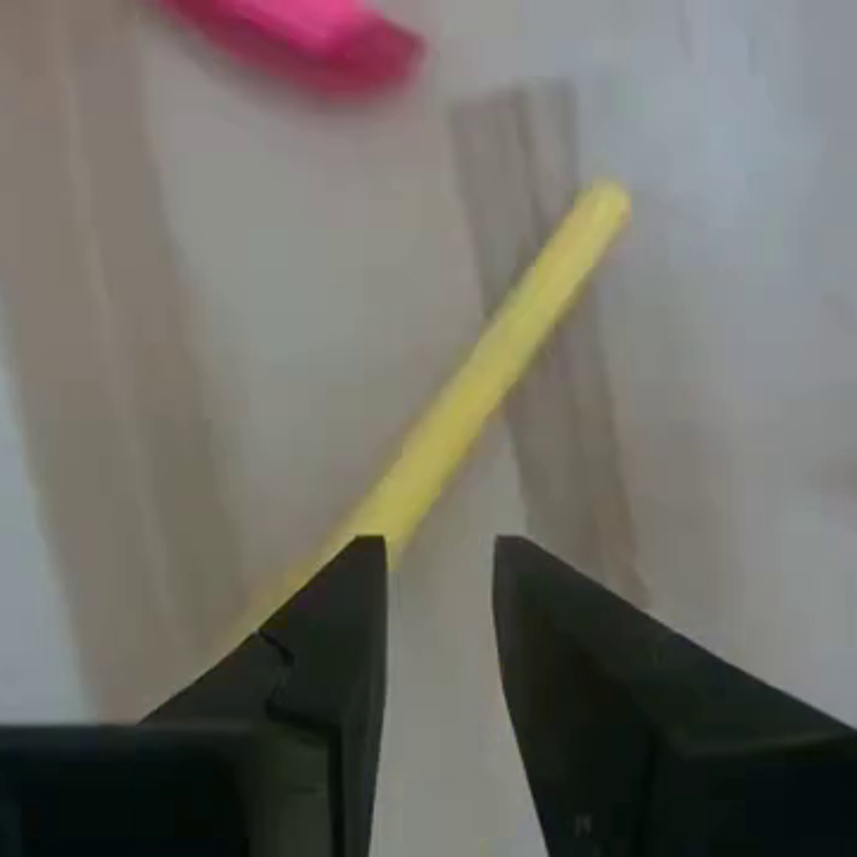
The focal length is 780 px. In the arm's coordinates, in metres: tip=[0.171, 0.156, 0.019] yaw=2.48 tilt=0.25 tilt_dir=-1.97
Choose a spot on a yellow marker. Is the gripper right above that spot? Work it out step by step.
Yellow marker: at (389, 515)
Where the gripper would land: (435, 513)
Offset right in the picture ≈ -0.009 m
Offset up in the picture ≈ 0.000 m
Picture right, in the arm's axes = (cos(yaw), sin(yaw)) = (cos(2.48), sin(2.48)) = (-0.789, 0.614)
Picture up, in the arm's axes = (-sin(yaw), cos(yaw)) = (-0.614, -0.789)
Move = offset right × picture right + offset up × picture up = -0.009 × (-0.789, 0.614) + 0.000 × (-0.614, -0.789) = (0.007, -0.006) m
New position = tip + move = (0.171, 0.156) + (0.007, -0.006) = (0.178, 0.150) m
Distance to move = √(0.007² + (-0.006)²) = 0.009 m
Lined up (within 0.02 m)? 0.009 < 0.02, so yes
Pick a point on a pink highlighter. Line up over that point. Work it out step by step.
Pink highlighter: at (324, 44)
Where the gripper would land: (435, 513)
Offset right in the picture ≈ -0.019 m
Offset up in the picture ≈ 0.080 m
Picture right, in the arm's axes = (cos(yaw), sin(yaw)) = (cos(2.48), sin(2.48)) = (-0.789, 0.614)
Picture up, in the arm's axes = (-sin(yaw), cos(yaw)) = (-0.614, -0.789)
Move = offset right × picture right + offset up × picture up = -0.019 × (-0.789, 0.614) + 0.080 × (-0.614, -0.789) = (-0.034, -0.075) m
New position = tip + move = (0.171, 0.156) + (-0.034, -0.075) = (0.137, 0.081) m
Distance to move = √((-0.034)² + (-0.075)²) = 0.082 m
Lined up to begin with (within 0.02 m)? 0.082 ≥ 0.02, so no
